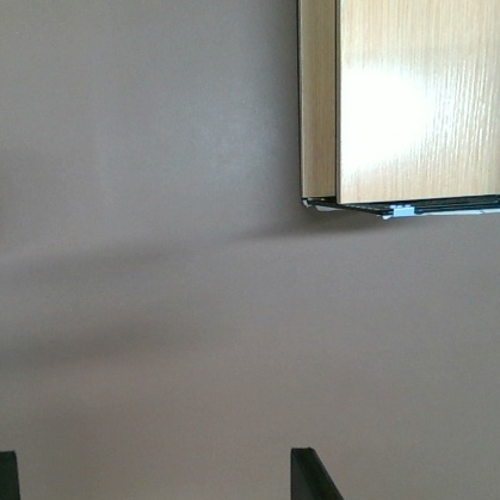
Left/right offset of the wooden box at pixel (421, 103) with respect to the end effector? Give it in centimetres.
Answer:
right 22.2
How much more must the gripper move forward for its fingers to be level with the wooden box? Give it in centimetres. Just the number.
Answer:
28.9
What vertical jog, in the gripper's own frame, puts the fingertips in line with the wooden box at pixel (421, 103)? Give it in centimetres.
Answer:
up 18.6
